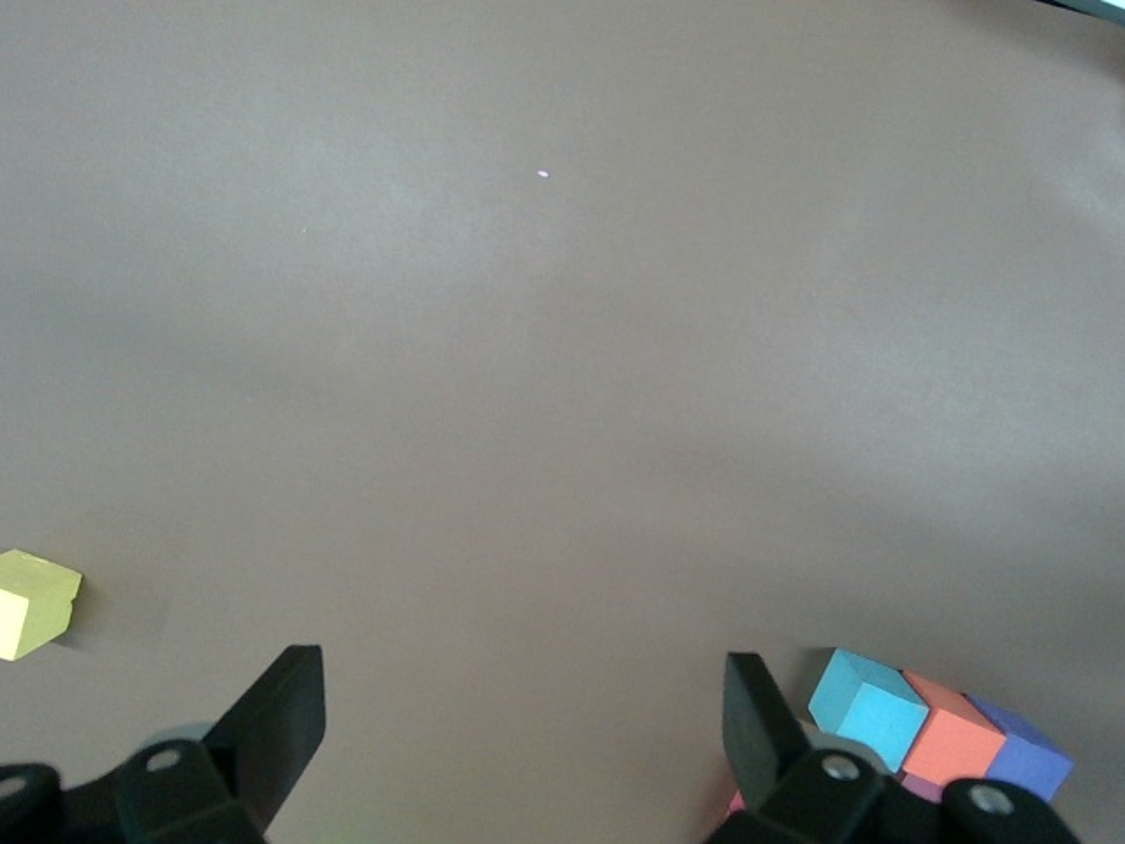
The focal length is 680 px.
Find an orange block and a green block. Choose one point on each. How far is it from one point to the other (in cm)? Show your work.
Orange block: pixel (958, 742), depth ≈ 52.6 cm
Green block: pixel (37, 588), depth ≈ 56.2 cm
Offset in the image plane ≈ 75.4 cm
Depth offset = 56.2 - 52.6 = 3.6 cm
Total distance = √(offset in the image plane² + depth offset²) = √(75.4² + 3.6²) = 75.5 cm
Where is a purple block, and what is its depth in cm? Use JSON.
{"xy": [1029, 760], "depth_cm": 52.6}
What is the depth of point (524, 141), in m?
0.53
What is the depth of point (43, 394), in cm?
57.6
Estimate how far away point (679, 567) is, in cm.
58.1
